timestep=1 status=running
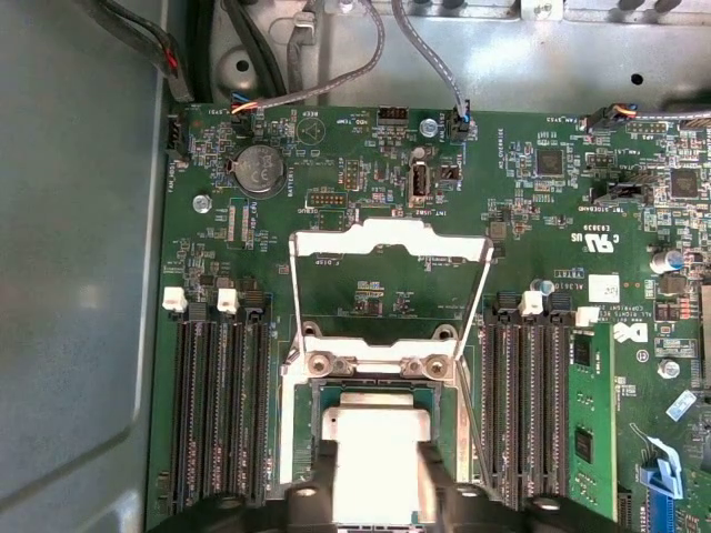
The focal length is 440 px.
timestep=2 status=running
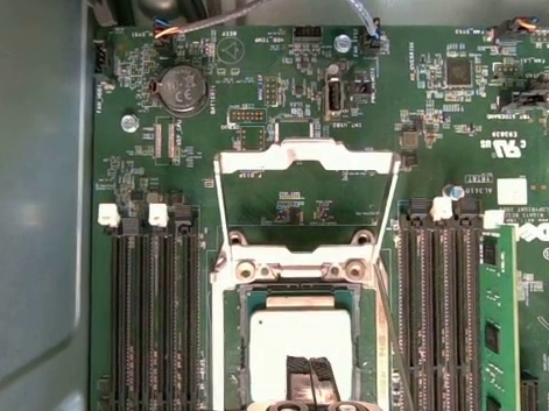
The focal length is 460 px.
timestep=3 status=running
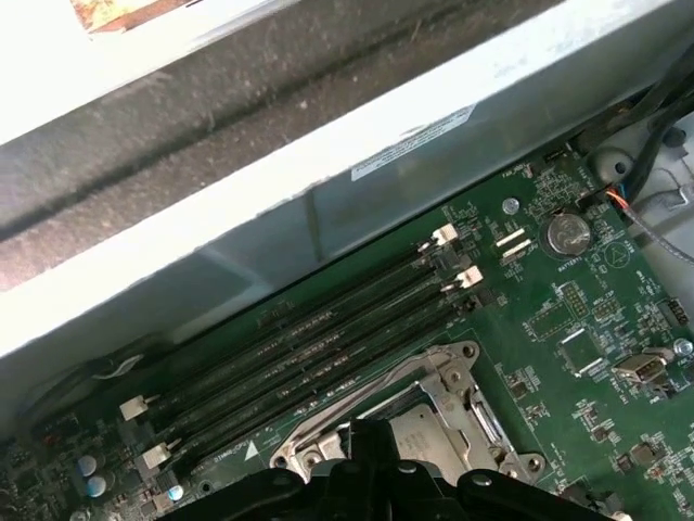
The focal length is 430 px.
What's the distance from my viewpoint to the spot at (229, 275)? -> ~12.8 cm
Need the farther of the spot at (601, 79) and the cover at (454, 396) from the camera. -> the cover at (454, 396)
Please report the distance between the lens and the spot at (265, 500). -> ~9.7 cm
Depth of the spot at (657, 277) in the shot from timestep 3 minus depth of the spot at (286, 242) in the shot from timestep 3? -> ~8.0 cm
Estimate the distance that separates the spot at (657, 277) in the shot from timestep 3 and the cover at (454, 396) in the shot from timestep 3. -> ~11.4 cm
